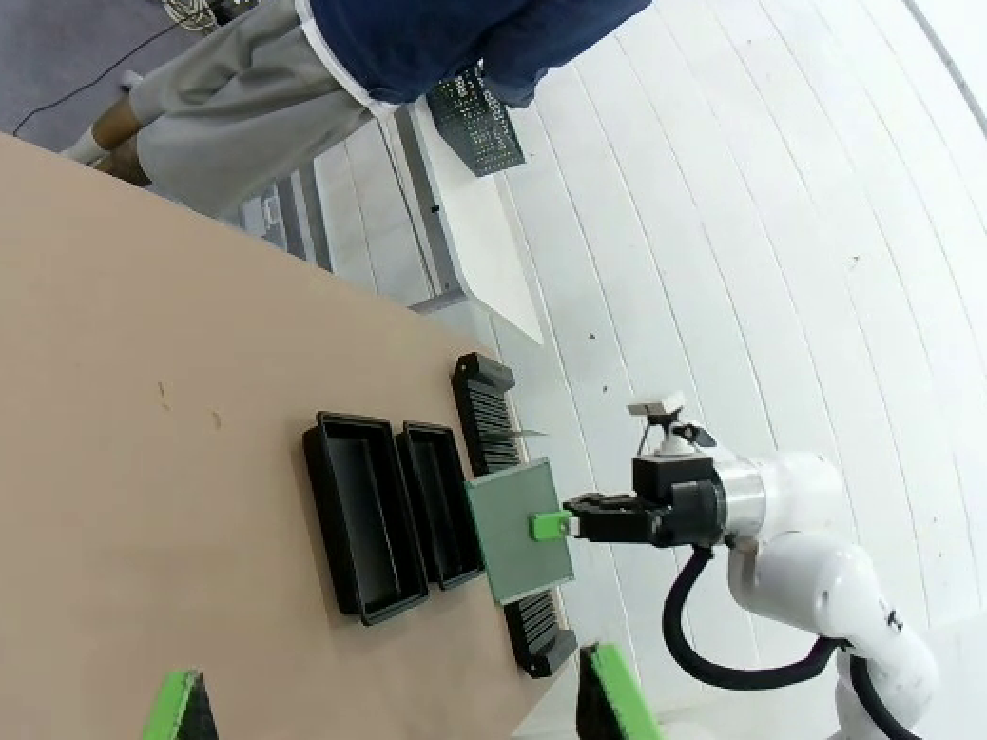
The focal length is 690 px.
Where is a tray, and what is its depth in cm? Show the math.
Pixel: (381, 499)
Opposite edges: (343, 416), (387, 617)
Span in the image = √((387 − 343)² + (617 − 416)²) = 206 px
Actual span ≈ 18.8 cm
Depth = focal length × actual span ÷ span in the image = 690 × 18.8 ÷ 206 = 63.0 cm
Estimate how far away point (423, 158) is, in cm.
128.4
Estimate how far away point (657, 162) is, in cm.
201.1
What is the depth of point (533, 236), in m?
2.190
